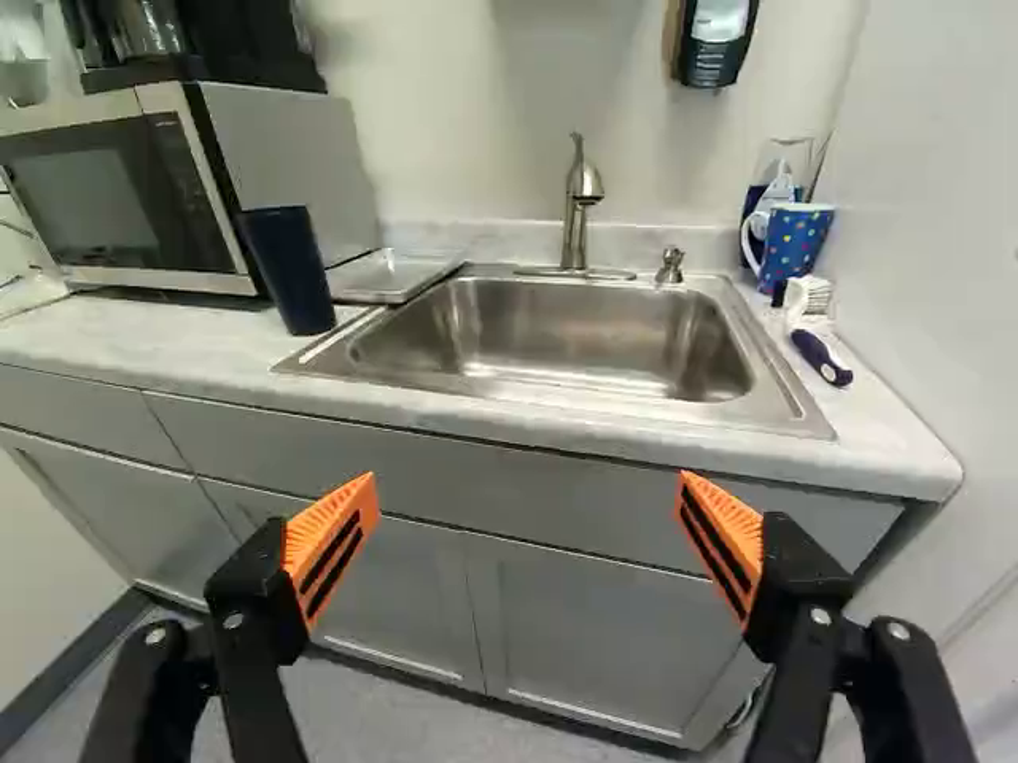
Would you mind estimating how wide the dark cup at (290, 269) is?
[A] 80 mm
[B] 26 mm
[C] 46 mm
[A] 80 mm

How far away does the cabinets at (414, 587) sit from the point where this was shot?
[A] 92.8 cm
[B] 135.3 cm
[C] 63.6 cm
[C] 63.6 cm

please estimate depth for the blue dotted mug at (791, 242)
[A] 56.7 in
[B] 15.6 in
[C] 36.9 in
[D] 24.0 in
[D] 24.0 in

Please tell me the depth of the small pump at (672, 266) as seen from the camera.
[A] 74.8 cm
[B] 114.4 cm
[A] 74.8 cm

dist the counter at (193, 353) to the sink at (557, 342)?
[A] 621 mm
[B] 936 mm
[A] 621 mm

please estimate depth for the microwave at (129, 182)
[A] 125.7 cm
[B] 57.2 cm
[B] 57.2 cm

